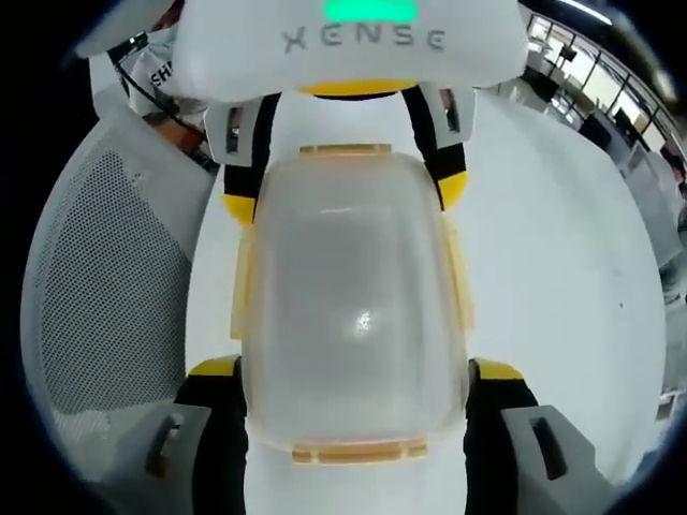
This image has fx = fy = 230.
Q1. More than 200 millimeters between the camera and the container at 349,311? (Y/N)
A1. N

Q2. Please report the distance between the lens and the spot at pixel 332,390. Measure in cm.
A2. It's about 8.4 centimeters away.

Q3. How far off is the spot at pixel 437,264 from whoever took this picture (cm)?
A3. 11.0 centimeters, roughly.

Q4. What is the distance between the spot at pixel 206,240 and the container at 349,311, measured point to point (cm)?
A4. roughly 18.1 centimeters

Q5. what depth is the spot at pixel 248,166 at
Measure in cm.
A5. Its depth is about 9.7 centimeters.

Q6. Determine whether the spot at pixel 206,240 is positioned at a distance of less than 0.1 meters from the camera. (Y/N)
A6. N

